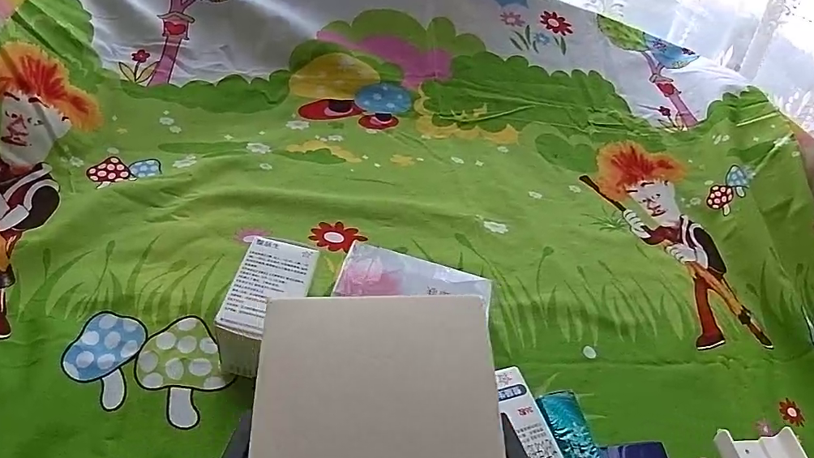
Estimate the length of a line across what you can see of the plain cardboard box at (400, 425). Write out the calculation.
Real size ~ 4.9 cm
Opposite edges: (252, 428), (502, 423)
Size in pixels = sqrt((502 - 252)**2 + (428 - 423)**2) = 250 px
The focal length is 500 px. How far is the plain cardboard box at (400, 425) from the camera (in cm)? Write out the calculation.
Distance = focal length * real size / size in pixels = 500 * 4.9 / 250 = 9.8 cm
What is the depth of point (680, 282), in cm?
38.4
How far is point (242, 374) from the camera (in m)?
0.263
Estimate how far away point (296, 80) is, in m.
0.461
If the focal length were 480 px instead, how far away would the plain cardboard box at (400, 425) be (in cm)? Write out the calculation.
Distance = focal length * real size / size in pixels = 480 * 4.9 / 250 = 9.4 cm
